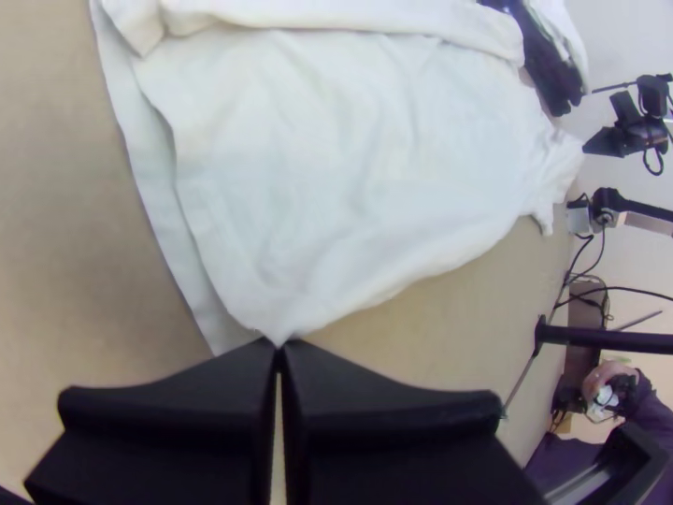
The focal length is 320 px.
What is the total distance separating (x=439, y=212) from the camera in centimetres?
25.0

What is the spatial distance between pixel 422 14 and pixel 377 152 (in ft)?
0.676

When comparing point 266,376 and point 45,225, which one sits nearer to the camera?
point 266,376

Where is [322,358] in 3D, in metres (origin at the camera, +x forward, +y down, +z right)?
(0.082, 0.028, -0.003)

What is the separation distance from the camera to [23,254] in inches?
3.63

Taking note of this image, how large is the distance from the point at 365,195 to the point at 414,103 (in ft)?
0.370

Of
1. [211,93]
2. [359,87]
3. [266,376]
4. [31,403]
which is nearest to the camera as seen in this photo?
[266,376]

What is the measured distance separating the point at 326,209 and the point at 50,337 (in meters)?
0.162

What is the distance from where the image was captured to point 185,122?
0.446 feet

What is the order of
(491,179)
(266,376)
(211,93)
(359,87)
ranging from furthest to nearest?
(491,179)
(359,87)
(211,93)
(266,376)

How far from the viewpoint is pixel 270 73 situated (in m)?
0.168

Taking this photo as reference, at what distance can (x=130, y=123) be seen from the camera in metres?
0.124

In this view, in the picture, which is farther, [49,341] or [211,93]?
[211,93]

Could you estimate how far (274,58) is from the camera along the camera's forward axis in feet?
0.559

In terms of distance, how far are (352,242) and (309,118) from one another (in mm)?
79

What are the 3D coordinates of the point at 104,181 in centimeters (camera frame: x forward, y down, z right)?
(11.7, -3.4, -10.5)

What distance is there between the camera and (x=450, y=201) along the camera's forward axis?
0.262 meters

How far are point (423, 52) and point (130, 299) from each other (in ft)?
1.056

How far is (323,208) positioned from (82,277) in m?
0.133

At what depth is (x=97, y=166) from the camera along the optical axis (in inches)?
4.54

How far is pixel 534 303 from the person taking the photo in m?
0.412

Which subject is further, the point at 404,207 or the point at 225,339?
the point at 404,207

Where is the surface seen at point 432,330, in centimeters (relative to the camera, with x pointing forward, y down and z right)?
(24.9, 6.2, 7.9)
